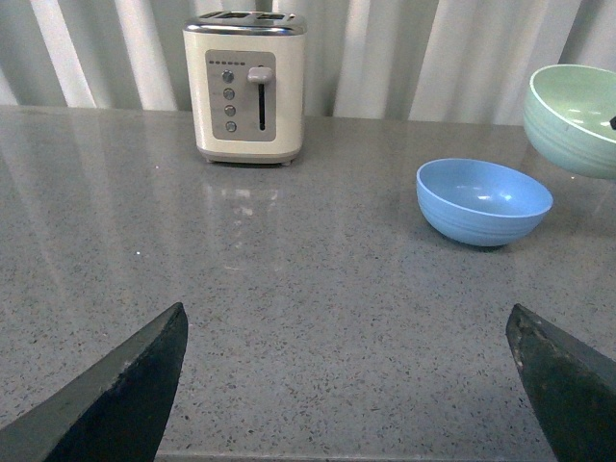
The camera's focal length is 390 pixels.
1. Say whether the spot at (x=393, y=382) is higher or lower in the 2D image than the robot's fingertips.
lower
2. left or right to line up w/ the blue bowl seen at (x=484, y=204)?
right
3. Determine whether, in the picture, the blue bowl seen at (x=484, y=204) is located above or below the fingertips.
above
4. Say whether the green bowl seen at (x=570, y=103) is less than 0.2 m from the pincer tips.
no
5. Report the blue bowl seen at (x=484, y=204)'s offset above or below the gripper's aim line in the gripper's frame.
11.9 cm down
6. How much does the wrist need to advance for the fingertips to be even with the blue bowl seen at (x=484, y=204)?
about 32.2 cm
